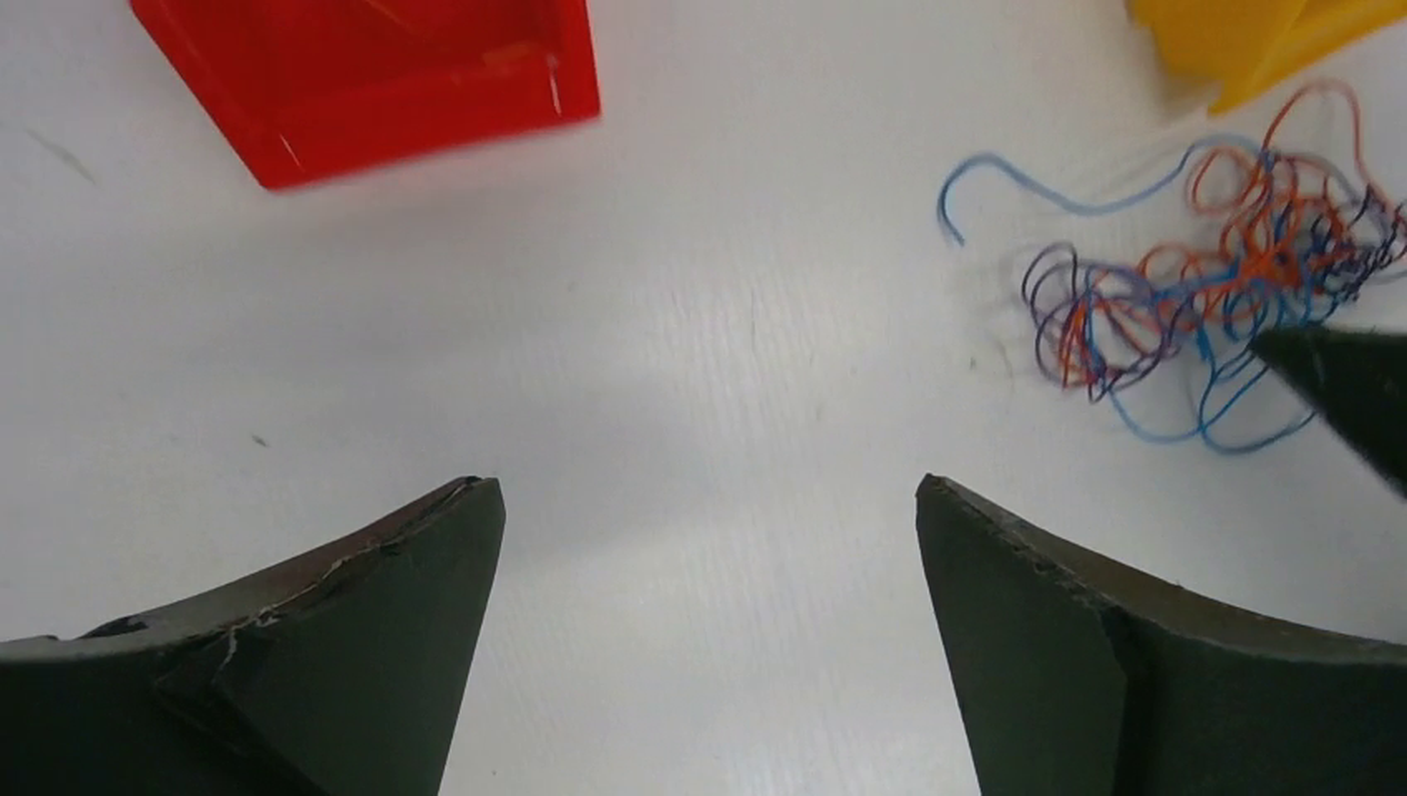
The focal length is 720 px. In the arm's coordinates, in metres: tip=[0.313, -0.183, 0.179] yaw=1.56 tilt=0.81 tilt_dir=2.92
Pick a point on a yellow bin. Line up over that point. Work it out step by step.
Yellow bin: pixel (1238, 42)
Where the gripper would land: (635, 417)
Error right in the image ≈ 0.248 m
Error up in the image ≈ 0.157 m
Image right, in the arm's axes = (cos(yaw), sin(yaw)) = (cos(1.56), sin(1.56)) = (0.011, 1.000)
Image up, in the arm's axes = (-sin(yaw), cos(yaw)) = (-1.000, 0.011)
Move = error right × image right + error up × image up = 0.248 × (0.011, 1.000) + 0.157 × (-1.000, 0.011) = (-0.154, 0.250) m
Target = tip + move = (0.313, -0.183) + (-0.154, 0.250) = (0.159, 0.067) m
Distance to move = √((-0.154)² + 0.250²) = 0.294 m
Lined up before moving (within 0.02 m)? 0.294 ≥ 0.02, so no
